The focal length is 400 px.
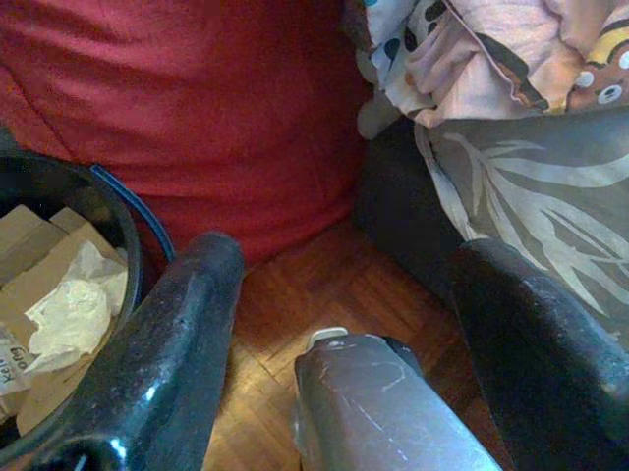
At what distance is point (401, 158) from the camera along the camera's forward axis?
454 mm

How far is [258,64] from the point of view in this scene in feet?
1.246

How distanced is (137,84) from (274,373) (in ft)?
1.398

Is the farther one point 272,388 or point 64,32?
point 272,388

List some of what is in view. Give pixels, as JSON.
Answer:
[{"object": "bin", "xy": [119, 221]}]

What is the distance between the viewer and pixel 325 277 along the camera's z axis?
64.1cm

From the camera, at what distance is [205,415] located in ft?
0.230

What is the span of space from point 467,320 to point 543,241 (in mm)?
309

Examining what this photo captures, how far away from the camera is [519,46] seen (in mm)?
250

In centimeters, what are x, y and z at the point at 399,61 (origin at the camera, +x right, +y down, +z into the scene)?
(7.6, -15.8, 35.0)

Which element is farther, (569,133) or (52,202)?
(52,202)

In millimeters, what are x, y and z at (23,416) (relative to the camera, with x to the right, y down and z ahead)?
(-302, 187, 405)

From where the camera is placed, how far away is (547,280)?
7.3 centimetres

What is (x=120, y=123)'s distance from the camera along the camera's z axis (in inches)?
13.52

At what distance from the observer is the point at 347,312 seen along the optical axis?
618mm

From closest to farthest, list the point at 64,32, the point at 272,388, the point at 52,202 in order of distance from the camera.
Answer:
1. the point at 64,32
2. the point at 52,202
3. the point at 272,388

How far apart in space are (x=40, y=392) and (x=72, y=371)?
0.123 feet

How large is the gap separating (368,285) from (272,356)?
18.8 centimetres
